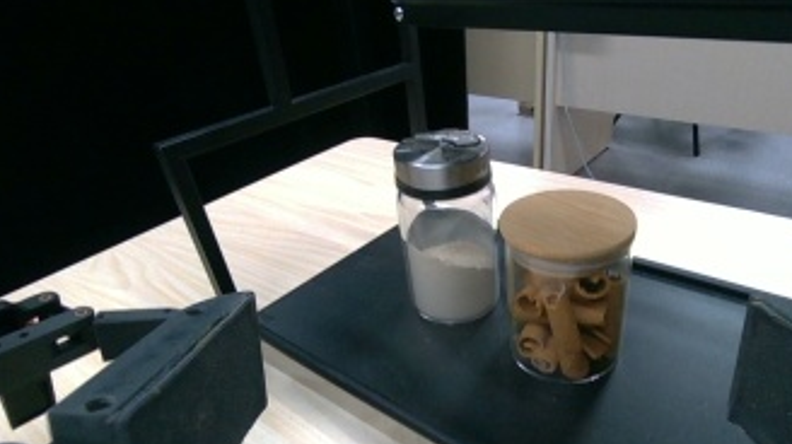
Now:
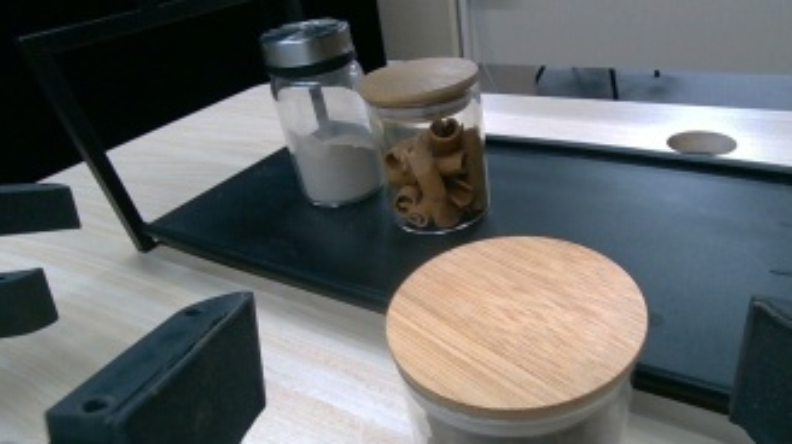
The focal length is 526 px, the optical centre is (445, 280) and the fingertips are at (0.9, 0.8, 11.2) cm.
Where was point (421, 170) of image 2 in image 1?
[558, 320]
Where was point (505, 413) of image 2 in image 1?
out of view
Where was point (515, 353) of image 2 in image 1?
out of view
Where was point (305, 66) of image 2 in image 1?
[441, 190]
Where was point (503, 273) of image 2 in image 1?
out of view
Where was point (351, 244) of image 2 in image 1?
[465, 381]
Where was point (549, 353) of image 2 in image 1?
out of view
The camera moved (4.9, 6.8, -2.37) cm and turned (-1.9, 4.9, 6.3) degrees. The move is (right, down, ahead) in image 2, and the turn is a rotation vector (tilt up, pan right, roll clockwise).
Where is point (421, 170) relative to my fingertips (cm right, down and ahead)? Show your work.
In image 1: (558, 320)
Lens distortion: small
Without the rotation = (558, 320) rotated by (1.9, -4.9, -6.3) degrees = (514, 292)
Disparity in y = 292 - 170 = 122 px
Pixels from centre = 292 - 280 = 12 px
Depth = (focal length * move down - pixels from centre * move ahead) / disparity = (526 * 6.8 - 12 * (-2.37)) / 122 = (3576.8 - (-28.44)) / 122 = 3605.24 / 122 = 29.6 cm
Right of the camera = (x - centre x) * depth / focal length = (421 - 445) * 29.6 / 526 = -1.4 cm
Down from the camera = (y - centre y) * depth / focal length = (170 - 280) * 29.6 / 526 = -6.2 cm
From the fingertips = (right, down, depth) - fingertips = (-1.4, -6.2, 29.6) - (0.9, 0.8, 11.2) = (-2.3, -7.0, 18.4) cm
Between the fingers? no
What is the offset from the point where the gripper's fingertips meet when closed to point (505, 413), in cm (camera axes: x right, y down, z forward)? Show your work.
In image 1: out of view, so can't triangulate
Depth: about 11.6 cm
Right of the camera = (x - centre x) * depth / focal length = (505 - 445) * 11.6 / 526 = 1.3 cm
Down from the camera = (y - centre y) * depth / focal length = (413 - 280) * 11.6 / 526 = 2.9 cm
From the fingertips = (right, down, depth) - fingertips = (1.3, 2.9, 11.6) - (0.9, 0.8, 11.2) = (0.4, 2.1, 0.4) cm
Between the fingers? no
